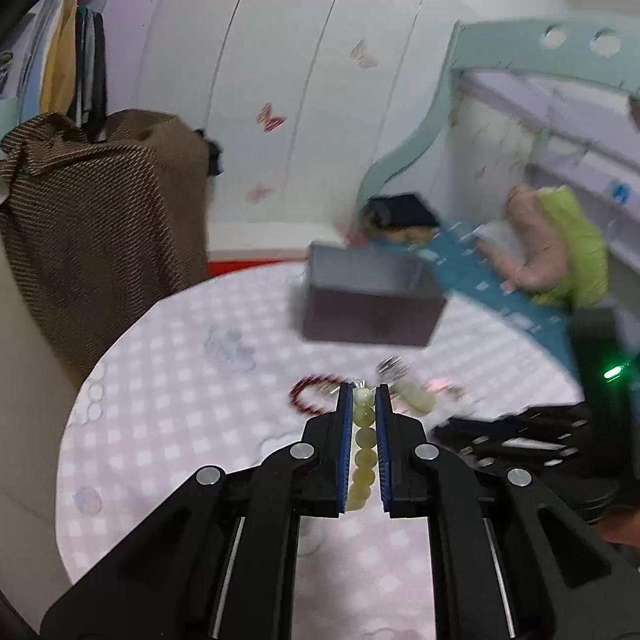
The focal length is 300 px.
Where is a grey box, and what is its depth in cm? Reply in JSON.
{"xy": [364, 294], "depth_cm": 27.6}
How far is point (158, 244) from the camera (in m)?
0.498
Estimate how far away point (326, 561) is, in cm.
14.0
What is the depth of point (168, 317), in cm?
27.3
